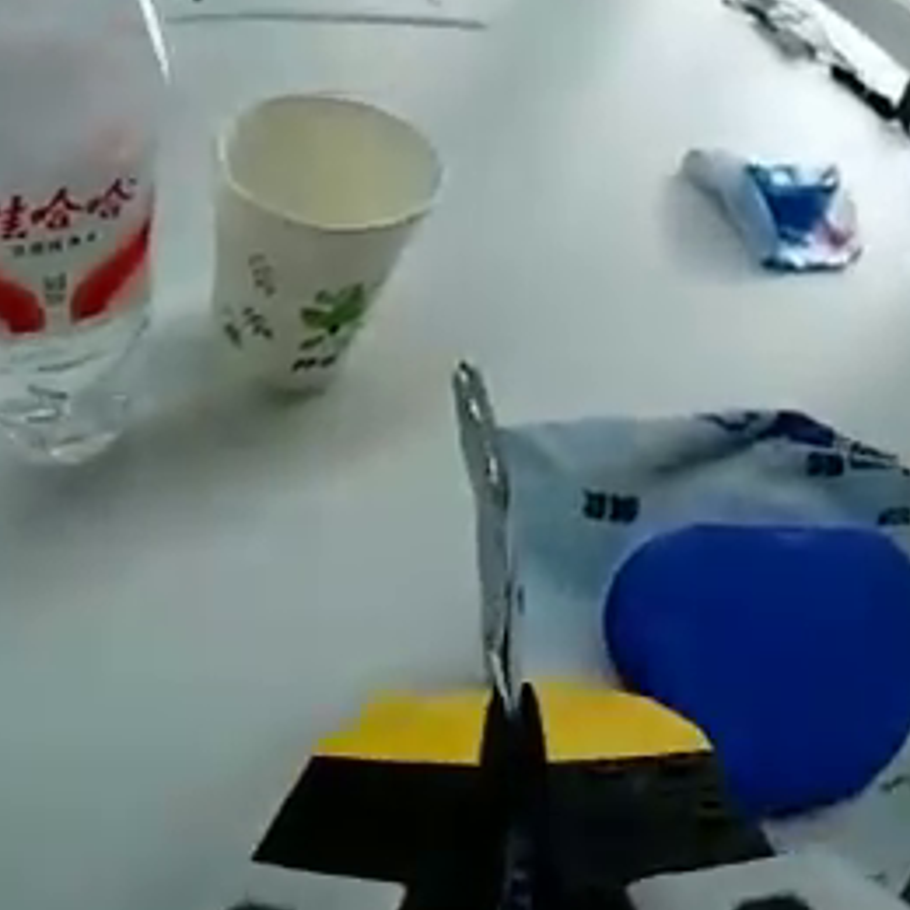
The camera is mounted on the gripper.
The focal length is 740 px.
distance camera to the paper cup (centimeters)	25
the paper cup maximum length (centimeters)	9
